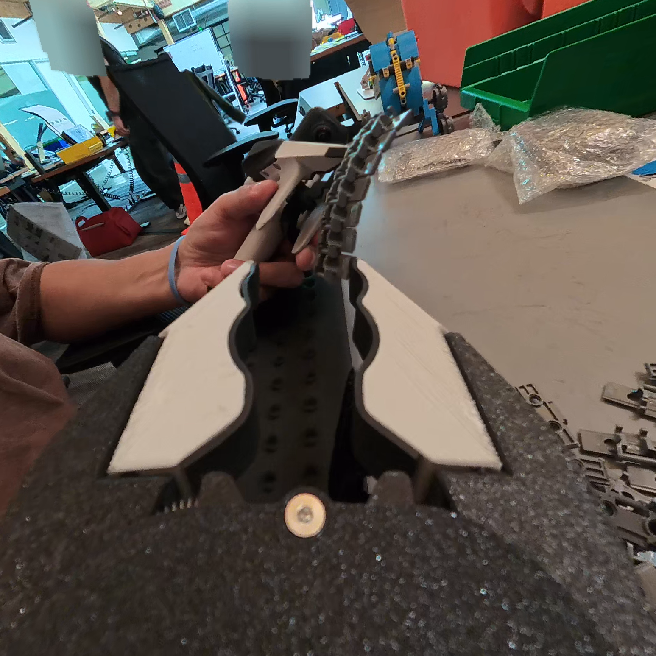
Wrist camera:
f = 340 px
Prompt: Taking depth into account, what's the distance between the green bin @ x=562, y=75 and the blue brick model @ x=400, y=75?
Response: A string stretched from the green bin @ x=562, y=75 to the blue brick model @ x=400, y=75 would measure 20.4 centimetres.

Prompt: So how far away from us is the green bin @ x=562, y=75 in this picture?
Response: In camera coordinates, the green bin @ x=562, y=75 has a depth of 34.8 centimetres.

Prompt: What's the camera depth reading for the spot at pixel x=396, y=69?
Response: The distance between the camera and the spot at pixel x=396, y=69 comes out to 45.8 centimetres.

